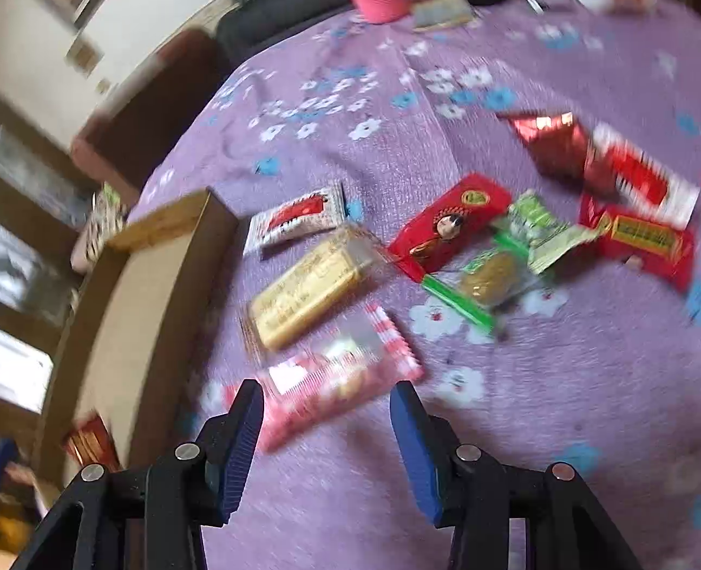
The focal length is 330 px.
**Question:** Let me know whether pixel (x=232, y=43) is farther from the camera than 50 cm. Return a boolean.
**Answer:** True

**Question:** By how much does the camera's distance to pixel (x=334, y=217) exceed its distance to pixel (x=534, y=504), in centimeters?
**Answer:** 15.2

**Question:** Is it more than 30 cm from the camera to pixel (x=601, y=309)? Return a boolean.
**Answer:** False

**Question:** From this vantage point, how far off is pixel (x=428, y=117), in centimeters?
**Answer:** 22.4

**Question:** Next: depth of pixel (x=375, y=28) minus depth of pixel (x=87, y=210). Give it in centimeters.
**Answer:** -206.6

